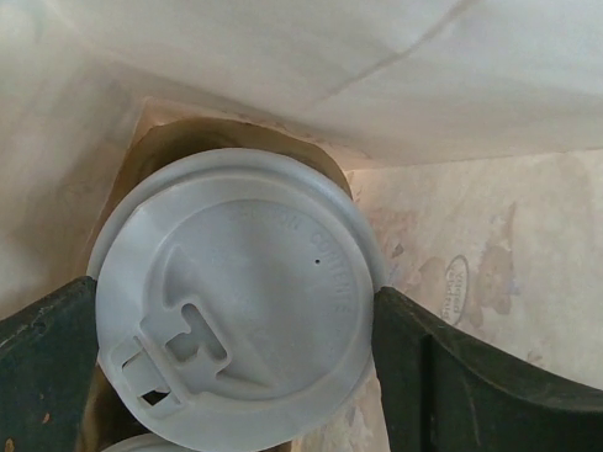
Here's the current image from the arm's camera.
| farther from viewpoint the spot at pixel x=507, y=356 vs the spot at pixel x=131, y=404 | The spot at pixel x=131, y=404. |
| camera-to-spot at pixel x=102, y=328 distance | 13.7 cm. |
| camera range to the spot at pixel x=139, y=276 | 13.9 cm. |
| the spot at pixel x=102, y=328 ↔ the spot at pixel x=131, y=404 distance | 2.2 cm. |
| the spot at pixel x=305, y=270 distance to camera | 14.4 cm. |
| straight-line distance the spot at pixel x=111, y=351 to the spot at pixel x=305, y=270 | 5.6 cm. |
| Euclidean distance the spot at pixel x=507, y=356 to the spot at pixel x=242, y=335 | 7.1 cm. |
